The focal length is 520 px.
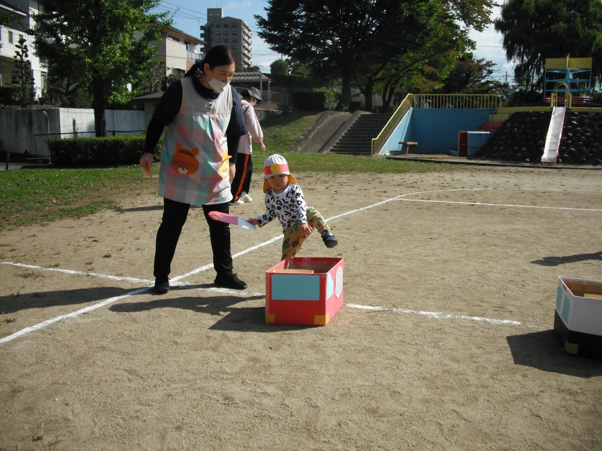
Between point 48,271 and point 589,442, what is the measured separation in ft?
17.0

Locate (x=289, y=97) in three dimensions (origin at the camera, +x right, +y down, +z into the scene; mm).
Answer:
(-847, -9362, 38344)

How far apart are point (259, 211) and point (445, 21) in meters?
36.7

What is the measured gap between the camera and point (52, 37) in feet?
77.3

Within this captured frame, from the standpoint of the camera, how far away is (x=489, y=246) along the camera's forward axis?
22.1 ft

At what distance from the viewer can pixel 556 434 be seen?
262 cm

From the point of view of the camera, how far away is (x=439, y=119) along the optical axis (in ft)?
103

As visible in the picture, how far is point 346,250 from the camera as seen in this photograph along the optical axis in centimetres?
660

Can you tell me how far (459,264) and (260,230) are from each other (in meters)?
3.07

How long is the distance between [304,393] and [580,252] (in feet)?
15.8

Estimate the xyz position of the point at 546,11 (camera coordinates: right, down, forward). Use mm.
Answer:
(17050, -14855, 36438)

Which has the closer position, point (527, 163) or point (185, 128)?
point (185, 128)

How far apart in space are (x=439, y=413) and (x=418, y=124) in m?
30.9

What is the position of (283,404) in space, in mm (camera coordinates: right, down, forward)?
(-94, 995, 2906)

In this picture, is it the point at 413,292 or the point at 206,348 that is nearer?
the point at 206,348

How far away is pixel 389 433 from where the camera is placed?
104 inches

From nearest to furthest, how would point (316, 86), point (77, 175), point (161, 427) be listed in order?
point (161, 427), point (77, 175), point (316, 86)

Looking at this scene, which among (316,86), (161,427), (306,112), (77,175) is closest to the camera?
(161,427)

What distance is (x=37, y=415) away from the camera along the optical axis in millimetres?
2801

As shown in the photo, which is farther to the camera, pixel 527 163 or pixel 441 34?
pixel 441 34

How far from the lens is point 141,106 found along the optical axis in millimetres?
36219

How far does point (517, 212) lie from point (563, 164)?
13891mm

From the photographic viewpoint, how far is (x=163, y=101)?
4.58 m
